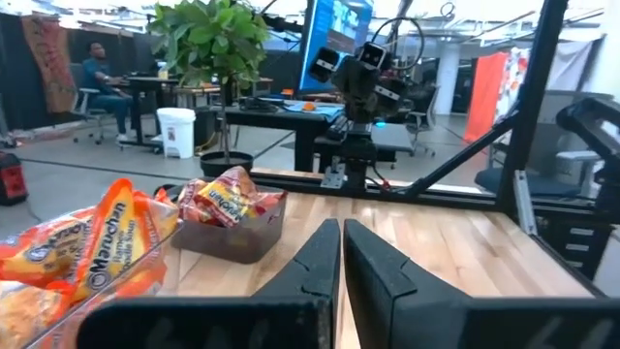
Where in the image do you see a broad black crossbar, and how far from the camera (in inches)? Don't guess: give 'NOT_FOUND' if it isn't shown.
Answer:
[194, 325], 1.4 in
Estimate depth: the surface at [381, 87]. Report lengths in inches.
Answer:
about 21.9 in
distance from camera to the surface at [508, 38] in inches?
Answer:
about 164.0 in
